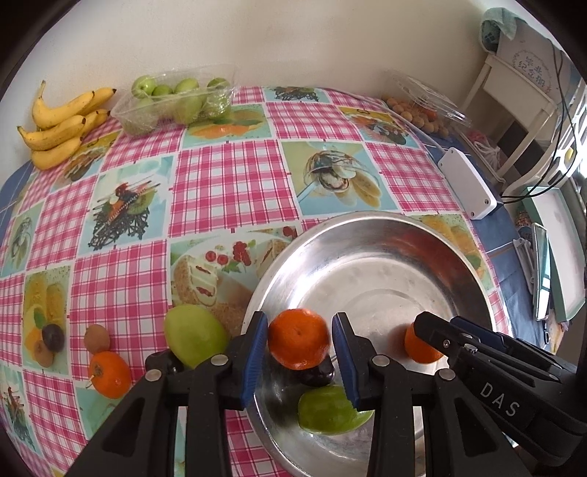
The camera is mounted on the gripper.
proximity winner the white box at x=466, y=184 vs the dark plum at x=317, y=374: dark plum
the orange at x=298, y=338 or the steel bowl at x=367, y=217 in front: orange
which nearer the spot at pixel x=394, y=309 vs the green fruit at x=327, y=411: green fruit at x=327, y=411
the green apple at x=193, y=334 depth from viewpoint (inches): 5
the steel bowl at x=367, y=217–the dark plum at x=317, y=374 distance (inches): 5
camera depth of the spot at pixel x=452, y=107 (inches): 11
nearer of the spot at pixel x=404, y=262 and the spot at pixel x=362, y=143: spot at pixel x=404, y=262
